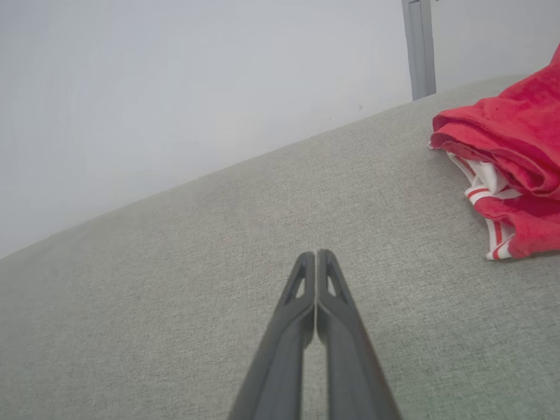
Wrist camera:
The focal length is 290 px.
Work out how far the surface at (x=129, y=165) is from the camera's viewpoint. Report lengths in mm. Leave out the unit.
631
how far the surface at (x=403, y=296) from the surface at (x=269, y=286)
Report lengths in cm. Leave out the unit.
9.8
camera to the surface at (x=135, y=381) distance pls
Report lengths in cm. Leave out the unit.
21.4
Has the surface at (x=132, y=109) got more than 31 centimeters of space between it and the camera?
Yes.
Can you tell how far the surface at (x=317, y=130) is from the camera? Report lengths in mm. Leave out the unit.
600
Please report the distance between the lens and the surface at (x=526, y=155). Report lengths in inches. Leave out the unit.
6.4
